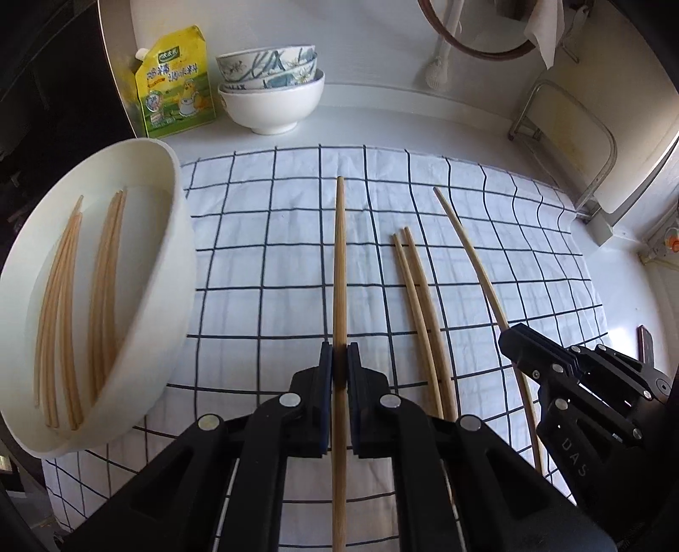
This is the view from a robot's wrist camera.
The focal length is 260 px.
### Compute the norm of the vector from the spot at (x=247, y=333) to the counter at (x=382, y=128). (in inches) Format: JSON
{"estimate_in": 12.8}

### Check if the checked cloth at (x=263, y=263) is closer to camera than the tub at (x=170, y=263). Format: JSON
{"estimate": false}

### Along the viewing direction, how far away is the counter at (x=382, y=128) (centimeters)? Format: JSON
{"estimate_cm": 32.1}

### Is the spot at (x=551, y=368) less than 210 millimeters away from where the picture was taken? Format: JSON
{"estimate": true}

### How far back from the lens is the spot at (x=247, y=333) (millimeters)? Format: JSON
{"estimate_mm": 175}

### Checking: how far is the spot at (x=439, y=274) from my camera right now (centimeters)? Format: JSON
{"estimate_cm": 21.0}

